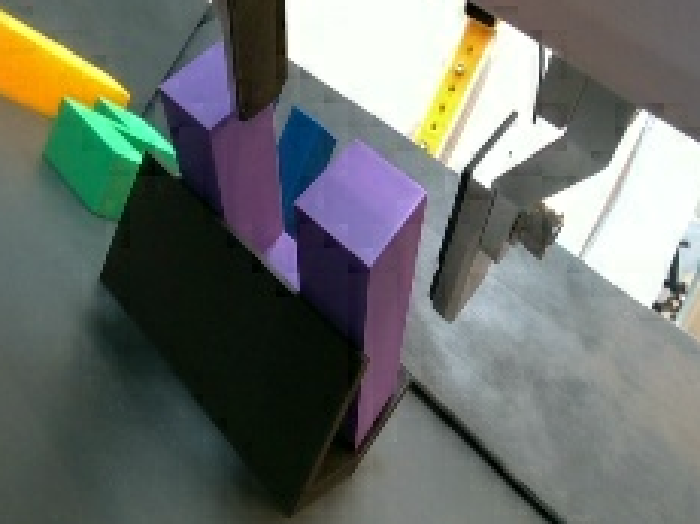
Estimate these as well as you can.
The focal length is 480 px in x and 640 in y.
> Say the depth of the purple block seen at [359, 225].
14.1 centimetres
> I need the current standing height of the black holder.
4.6 centimetres
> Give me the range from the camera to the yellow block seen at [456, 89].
56.2 centimetres
